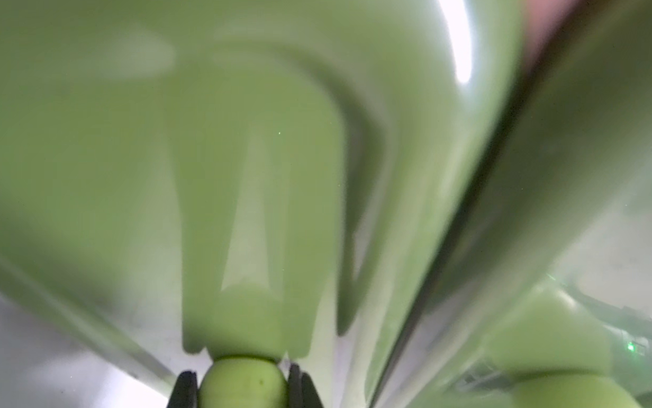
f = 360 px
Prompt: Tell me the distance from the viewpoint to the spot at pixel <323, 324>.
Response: roughly 9.2 cm

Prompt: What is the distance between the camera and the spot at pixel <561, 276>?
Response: roughly 7.1 cm

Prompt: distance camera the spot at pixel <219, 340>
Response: roughly 9.2 cm

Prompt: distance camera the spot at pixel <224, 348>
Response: roughly 9.6 cm

